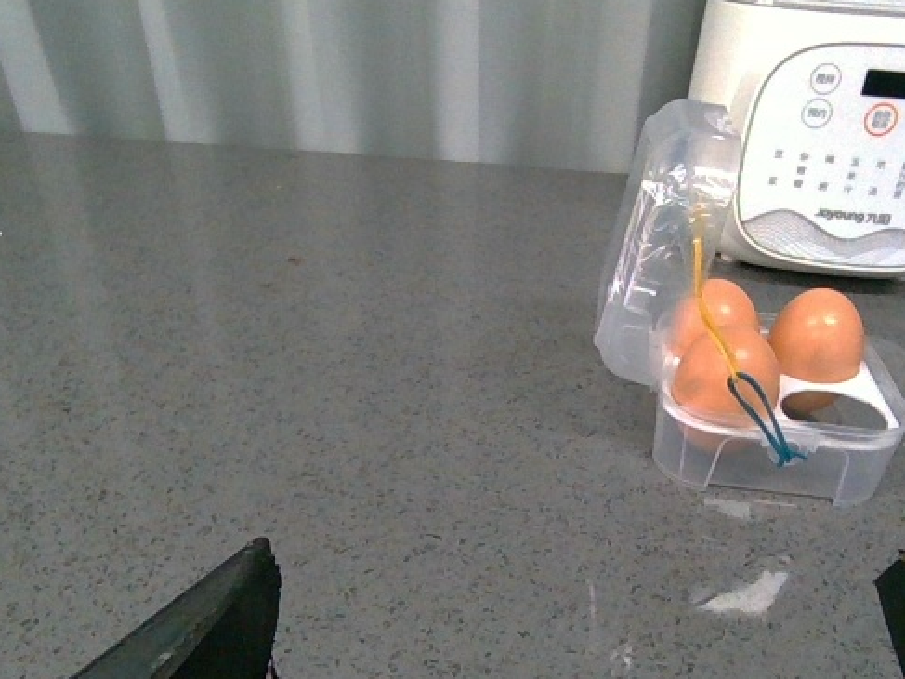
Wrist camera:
> gripper has to go right for the box near 829,464? Return a boolean.
True
> Estimate the camera's range to the box near 829,464. Give it in cm.
Around 29.9 cm
